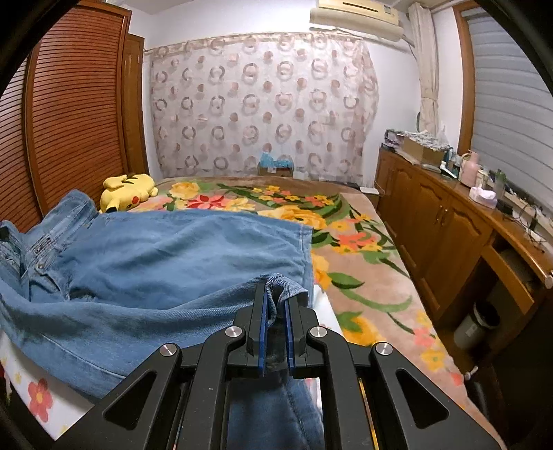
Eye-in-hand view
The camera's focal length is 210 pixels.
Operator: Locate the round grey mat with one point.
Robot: I don't see the round grey mat anywhere in the frame.
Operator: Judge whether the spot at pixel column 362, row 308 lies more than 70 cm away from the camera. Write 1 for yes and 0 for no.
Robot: 0
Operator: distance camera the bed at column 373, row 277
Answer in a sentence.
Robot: That's 61 cm.
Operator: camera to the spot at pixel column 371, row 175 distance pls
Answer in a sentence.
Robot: The spot at pixel column 371, row 175 sits about 181 cm away.
